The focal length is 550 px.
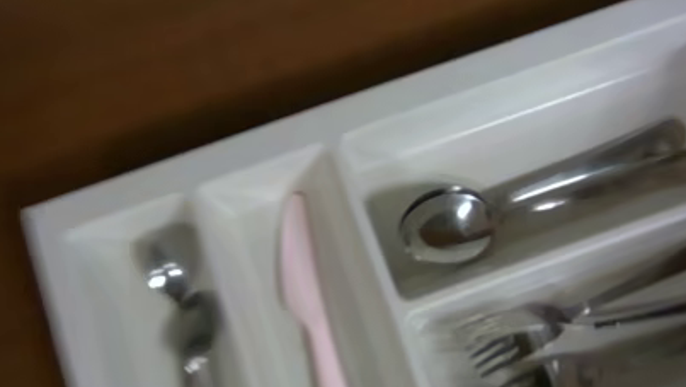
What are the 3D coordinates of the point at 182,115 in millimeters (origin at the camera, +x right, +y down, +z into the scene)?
(-106, -51, 362)

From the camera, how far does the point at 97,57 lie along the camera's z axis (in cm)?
37.2

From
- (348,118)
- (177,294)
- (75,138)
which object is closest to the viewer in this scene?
(348,118)

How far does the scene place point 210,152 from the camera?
1.002ft

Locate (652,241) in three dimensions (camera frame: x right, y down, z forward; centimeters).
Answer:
(17.2, 2.7, 32.1)

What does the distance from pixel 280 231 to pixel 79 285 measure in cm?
12.2

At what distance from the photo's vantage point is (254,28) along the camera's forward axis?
37.6 centimetres

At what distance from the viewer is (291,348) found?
328mm

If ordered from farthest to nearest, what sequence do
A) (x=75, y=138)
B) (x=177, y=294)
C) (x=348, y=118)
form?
1. (x=75, y=138)
2. (x=177, y=294)
3. (x=348, y=118)

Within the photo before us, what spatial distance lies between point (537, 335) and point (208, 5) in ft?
0.974

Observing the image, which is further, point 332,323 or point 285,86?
point 285,86

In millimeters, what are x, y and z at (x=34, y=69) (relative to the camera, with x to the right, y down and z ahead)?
(-213, -86, 370)

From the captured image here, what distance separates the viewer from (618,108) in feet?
1.187

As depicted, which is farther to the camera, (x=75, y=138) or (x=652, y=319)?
(x=75, y=138)

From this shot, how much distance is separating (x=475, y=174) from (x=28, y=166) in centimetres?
29.2

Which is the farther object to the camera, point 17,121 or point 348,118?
point 17,121

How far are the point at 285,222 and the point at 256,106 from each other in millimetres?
80

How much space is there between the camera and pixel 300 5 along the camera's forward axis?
0.379 m

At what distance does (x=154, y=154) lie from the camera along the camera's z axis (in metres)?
0.356

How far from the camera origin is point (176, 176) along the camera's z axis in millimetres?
302

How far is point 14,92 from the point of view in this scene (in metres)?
0.366

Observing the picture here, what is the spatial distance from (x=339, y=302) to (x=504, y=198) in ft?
0.387

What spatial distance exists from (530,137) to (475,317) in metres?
0.117
